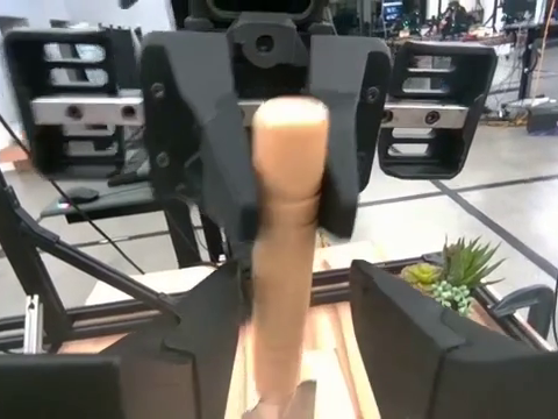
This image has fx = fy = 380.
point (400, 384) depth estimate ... 8 centimetres
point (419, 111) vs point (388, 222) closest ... point (419, 111)
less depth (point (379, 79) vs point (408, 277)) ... point (379, 79)
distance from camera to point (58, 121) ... 14 centimetres
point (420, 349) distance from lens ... 7 centimetres
